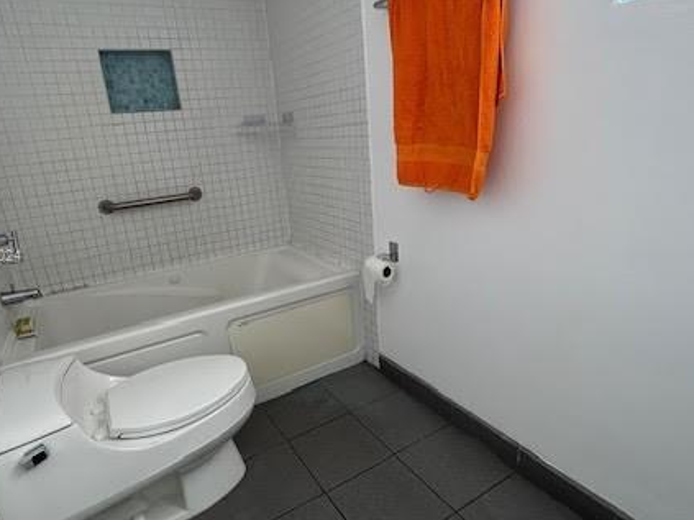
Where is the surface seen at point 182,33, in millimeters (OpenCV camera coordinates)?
(-880, -1202, 2135)

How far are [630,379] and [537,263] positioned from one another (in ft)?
1.21

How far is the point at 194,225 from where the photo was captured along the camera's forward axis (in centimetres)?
238

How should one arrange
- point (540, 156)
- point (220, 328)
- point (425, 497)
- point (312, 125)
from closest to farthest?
point (540, 156)
point (425, 497)
point (220, 328)
point (312, 125)

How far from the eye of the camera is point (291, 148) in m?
2.41

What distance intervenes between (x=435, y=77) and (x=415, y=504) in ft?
4.43

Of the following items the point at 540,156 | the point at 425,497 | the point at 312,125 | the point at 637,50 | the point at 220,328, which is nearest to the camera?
the point at 637,50

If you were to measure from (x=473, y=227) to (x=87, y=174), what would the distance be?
1.87 metres

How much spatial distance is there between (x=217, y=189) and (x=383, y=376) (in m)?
1.41

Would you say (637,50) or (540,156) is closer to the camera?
(637,50)

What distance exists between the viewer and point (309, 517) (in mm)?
1335

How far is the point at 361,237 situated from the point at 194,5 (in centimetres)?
153

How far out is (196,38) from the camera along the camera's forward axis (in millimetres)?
2173

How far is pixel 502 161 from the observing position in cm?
125

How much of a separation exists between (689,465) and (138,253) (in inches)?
93.6

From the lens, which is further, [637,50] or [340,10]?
[340,10]

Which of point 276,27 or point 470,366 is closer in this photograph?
point 470,366

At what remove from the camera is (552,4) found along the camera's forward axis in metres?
1.05

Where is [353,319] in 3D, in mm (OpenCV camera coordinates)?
(22, 297, 2093)

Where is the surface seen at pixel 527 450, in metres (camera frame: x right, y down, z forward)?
(0.60, 0.64, 1.44)

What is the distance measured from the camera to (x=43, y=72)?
1.83 meters

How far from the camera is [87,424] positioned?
46.5 inches

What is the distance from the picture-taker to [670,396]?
3.43ft
